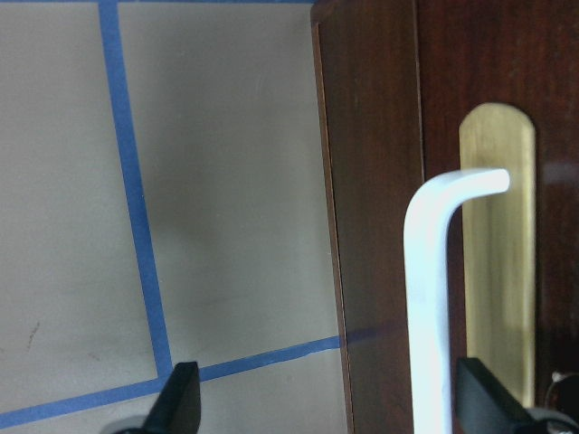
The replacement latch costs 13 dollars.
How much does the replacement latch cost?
The replacement latch costs 13 dollars.
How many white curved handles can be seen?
One
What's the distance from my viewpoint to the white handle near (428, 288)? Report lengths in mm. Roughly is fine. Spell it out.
one hundred thirty millimetres
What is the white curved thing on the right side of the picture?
It looks like a white handle, mounted by a gold-coloured plate.
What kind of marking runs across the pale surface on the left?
Straight blue lines
